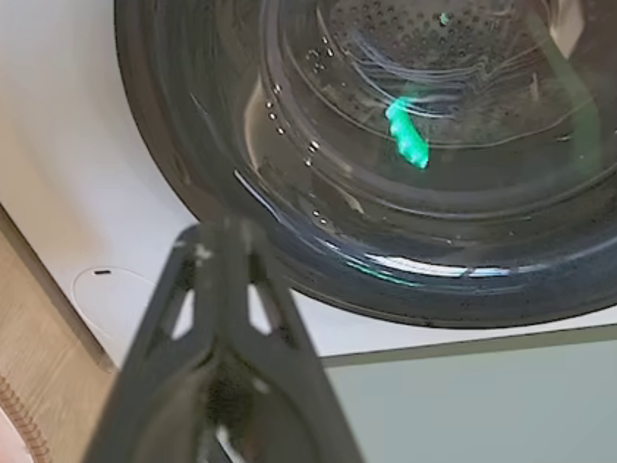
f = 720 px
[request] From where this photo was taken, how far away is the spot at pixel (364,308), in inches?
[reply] 24.9 inches.
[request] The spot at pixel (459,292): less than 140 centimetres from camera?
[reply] Yep.
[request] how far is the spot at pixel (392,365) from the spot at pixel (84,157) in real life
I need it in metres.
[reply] 0.384 metres.
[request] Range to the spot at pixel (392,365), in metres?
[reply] 0.780 metres.
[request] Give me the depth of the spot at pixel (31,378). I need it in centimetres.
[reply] 72.9 centimetres.
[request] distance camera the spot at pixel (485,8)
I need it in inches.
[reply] 19.8 inches.
